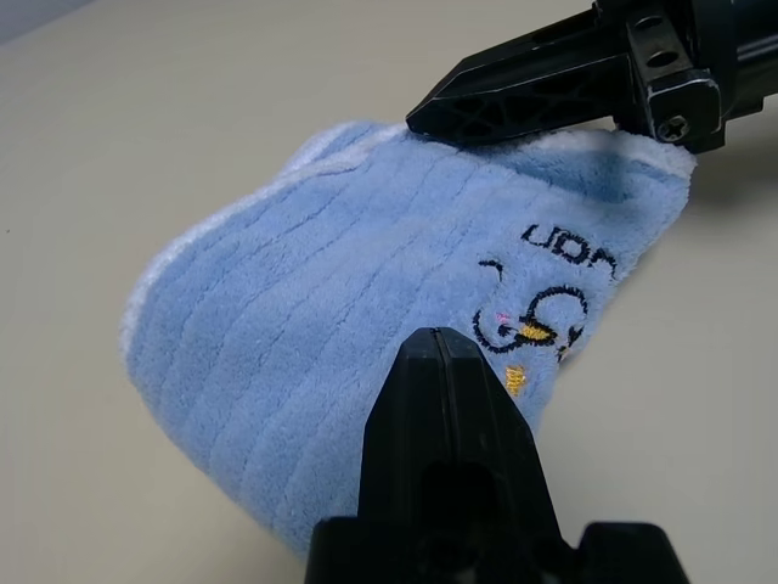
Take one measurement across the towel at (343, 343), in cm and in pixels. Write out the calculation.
Actual size ~ 16.9 cm
Edges: (189, 457), (628, 135)
Apparent size = sqrt((628 - 189)**2 + (457 - 135)**2) = 544 px
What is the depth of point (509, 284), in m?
0.13
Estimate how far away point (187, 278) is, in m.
0.14
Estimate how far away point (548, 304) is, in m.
0.13
